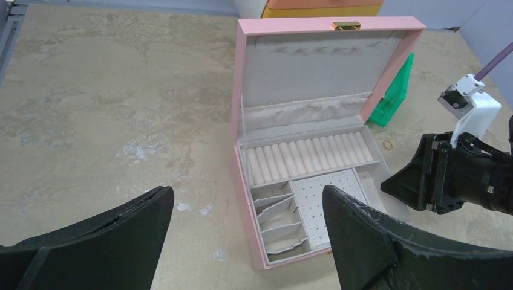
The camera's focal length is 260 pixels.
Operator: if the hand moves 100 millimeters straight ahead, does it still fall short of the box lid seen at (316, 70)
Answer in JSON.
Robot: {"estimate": true}
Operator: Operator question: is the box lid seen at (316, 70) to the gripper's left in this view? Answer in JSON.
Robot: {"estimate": false}
